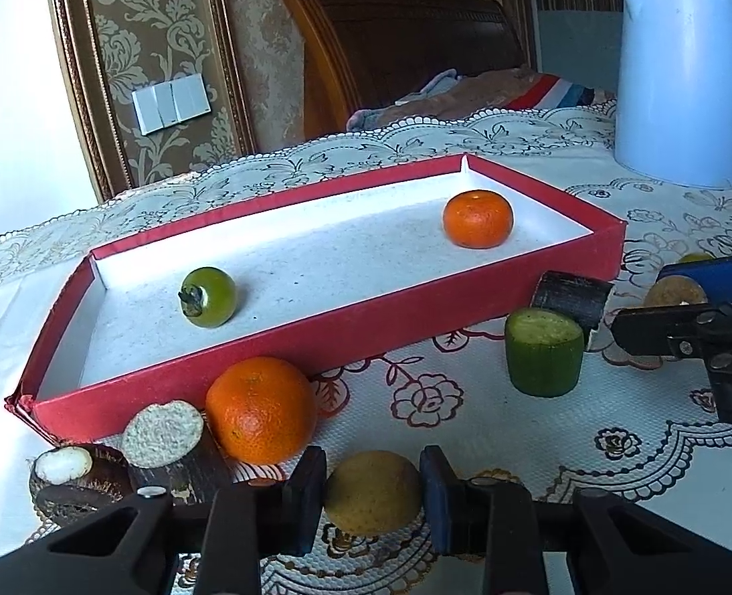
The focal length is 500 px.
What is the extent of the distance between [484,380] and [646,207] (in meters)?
0.248

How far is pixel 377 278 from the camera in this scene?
297 mm

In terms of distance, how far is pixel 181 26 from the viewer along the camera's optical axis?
863 millimetres

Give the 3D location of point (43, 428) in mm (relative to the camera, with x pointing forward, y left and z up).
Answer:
(182, 142, -54)

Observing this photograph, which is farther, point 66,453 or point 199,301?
point 199,301

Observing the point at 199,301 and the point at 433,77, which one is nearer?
the point at 199,301

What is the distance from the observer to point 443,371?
0.712 ft

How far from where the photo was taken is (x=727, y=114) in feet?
1.205

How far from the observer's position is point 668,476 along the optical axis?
0.481ft

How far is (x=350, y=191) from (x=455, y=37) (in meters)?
1.745

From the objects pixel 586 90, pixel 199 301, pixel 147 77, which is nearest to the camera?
pixel 199 301

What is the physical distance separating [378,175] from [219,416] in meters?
0.264

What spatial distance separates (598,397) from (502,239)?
0.467 ft

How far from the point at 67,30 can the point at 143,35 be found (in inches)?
6.68

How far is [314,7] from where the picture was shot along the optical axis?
1135mm

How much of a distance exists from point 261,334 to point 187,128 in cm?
87.4

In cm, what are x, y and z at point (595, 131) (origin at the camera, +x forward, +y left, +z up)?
(59.9, -30.5, 22.8)

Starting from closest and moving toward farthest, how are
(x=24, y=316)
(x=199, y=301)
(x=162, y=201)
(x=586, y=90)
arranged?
(x=199, y=301) < (x=24, y=316) < (x=162, y=201) < (x=586, y=90)

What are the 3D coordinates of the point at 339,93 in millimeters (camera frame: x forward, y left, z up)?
(1190, 66, 514)

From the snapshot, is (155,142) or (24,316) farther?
(155,142)

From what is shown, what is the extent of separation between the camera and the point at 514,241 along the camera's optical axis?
31.8 centimetres

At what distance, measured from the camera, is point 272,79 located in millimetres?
1170

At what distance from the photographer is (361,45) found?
4.163 feet
